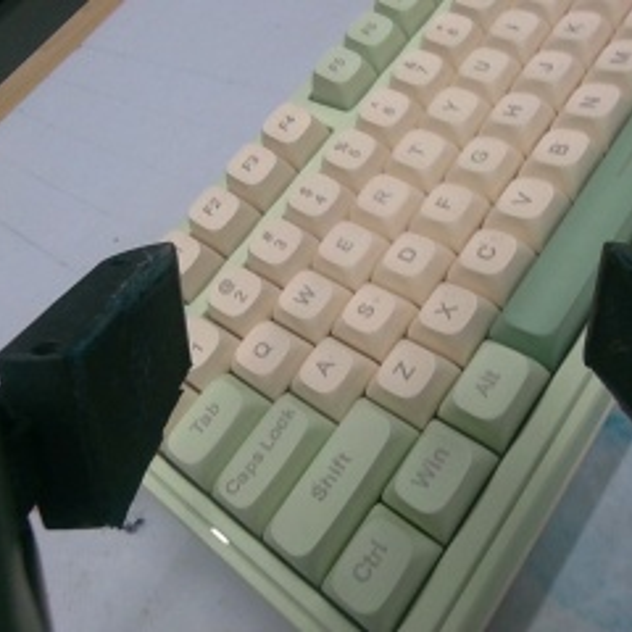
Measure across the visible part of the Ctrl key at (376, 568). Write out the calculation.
True size ≈ 1.7 cm
Opposite edges: (346, 547), (413, 594)
Size in pixels = sqrt((413 - 346)^2 + (594 - 547)^2) = 82 px
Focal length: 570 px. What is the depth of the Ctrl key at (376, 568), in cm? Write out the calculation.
Depth = focal length * true size / size in pixels = 570 * 1.7 / 82 = 11.8 cm
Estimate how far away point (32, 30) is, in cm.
141.9
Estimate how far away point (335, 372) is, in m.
0.14
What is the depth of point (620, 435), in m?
0.14
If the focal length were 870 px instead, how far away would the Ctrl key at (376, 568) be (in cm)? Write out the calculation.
Depth = focal length * true size / size in pixels = 870 * 1.7 / 82 = 18.0 cm
